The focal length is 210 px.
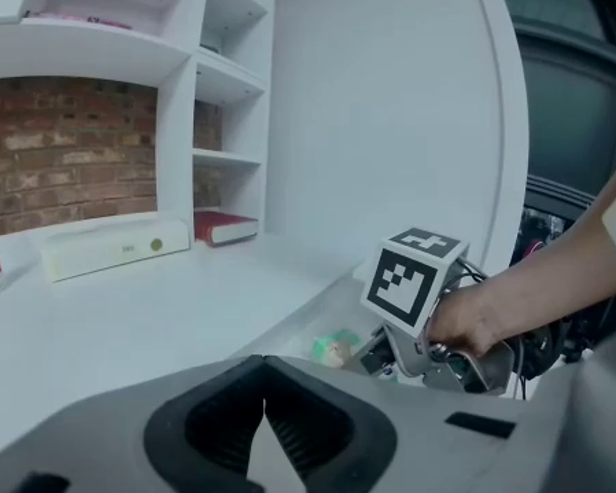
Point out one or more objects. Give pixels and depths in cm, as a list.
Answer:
- box (339, 348): 27.5 cm

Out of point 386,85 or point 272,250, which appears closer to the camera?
point 272,250

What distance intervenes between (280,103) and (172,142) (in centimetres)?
70.9

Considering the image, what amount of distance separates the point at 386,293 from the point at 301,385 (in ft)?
0.42

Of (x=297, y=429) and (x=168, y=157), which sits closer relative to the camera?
(x=297, y=429)

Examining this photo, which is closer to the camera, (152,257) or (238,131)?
(152,257)

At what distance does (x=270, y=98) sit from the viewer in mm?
973

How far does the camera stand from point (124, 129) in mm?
469

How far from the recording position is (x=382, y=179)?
81.3 cm

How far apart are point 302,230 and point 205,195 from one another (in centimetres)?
49.2

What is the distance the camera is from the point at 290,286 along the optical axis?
14.12 inches

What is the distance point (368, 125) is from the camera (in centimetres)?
79.0

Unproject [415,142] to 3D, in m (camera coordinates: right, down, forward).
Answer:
(0.411, -0.385, 0.724)

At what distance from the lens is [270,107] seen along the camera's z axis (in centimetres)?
98.6

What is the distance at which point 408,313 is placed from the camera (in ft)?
0.54

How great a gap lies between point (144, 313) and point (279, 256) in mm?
340

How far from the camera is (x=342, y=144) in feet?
2.81

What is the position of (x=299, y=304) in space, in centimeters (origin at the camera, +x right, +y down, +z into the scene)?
(-1.1, 8.6, 30.5)
